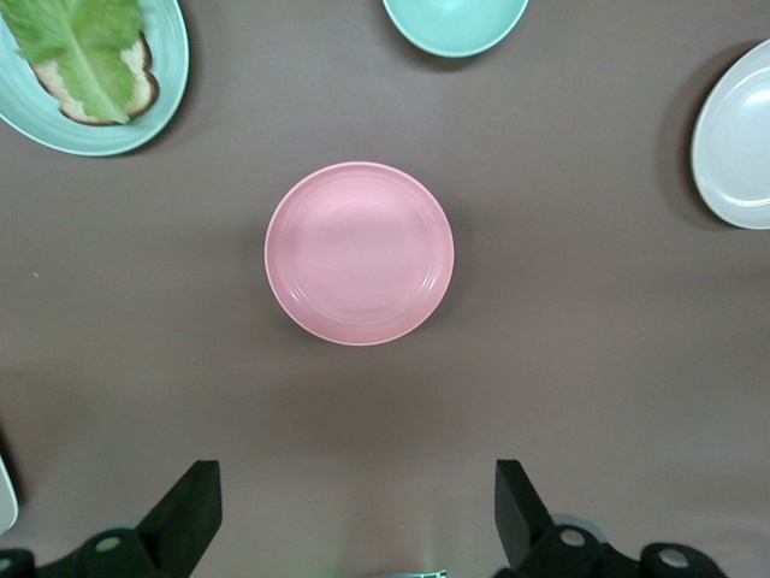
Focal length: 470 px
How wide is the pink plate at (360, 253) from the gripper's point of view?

19.9cm

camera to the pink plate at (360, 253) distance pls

50.9cm

